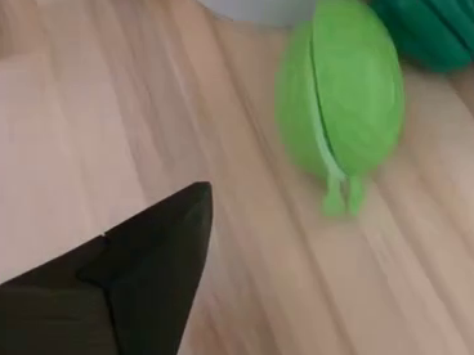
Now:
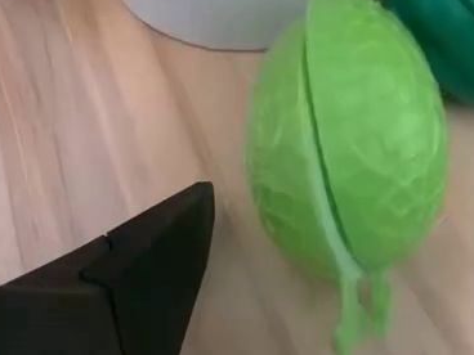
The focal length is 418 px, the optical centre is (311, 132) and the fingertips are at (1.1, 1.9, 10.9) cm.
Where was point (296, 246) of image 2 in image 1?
[301, 154]
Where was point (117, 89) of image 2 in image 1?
[186, 55]
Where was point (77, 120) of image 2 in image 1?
[162, 76]
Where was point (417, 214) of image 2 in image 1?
[381, 141]
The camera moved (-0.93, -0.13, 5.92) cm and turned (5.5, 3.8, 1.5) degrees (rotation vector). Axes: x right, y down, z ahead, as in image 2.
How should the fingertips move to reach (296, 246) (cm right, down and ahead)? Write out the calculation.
Same point in image 1: (301, 154)
Lens distortion: small
With the camera's turn undone = (301, 154) rotated by (-5.5, -3.8, -1.5) degrees = (274, 195)
Disparity in y = 195 − 246 = -51 px
Pixels from centre = 195 − 132 = 63 px
Depth = (focal length × move down − pixels from centre × move ahead) / disparity = (418 × (-0.13) − 63 × 5.92) / (-51) = (-54.34 − 372.96) / (-51) = -427.3 / (-51) = 8.4 cm
Right of the camera = (x − centre x) × depth / focal length = (296 − 311) × 8.4 / 418 = -0.3 cm
Down from the camera = (y − centre y) × depth / focal length = (246 − 132) × 8.4 / 418 = 2.3 cm
From the fingertips = (right, down, depth) − fingertips = (-0.3, 2.3, 8.4) − (1.1, 1.9, 10.9) = (-1.4, 0.4, -2.5) cm
Is that point where the fingertips would close? maybe
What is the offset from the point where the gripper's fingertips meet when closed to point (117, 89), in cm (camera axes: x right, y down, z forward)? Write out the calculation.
Same point in image 1: (186, 55)
Lens distortion: small
With the camera's turn undone = (186, 55) rotated by (-5.5, -3.8, -1.5) degrees = (155, 98)
Disparity in x = 155 − 117 = 38 px
Pixels from centre = 155 − 311 = -156 px
Depth = (focal length × move right − pixels from centre × move ahead) / disparity = (418 × (-0.93) − (-156) × 5.92) / 38 = (-388.74 − (-923.52)) / 38 = 534.78 / 38 = 14.1 cm
Right of the camera = (x − centre x) × depth / focal length = (117 − 311) × 14.1 / 418 = -6.5 cm
Down from the camera = (y − centre y) × depth / focal length = (89 − 132) × 14.1 / 418 = -1.5 cm
From the fingertips = (right, down, depth) − fingertips = (-6.5, -1.5, 14.1) − (1.1, 1.9, 10.9) = (-7.6, -3.4, 3.2) cm
Is that point where the fingertips would close? no
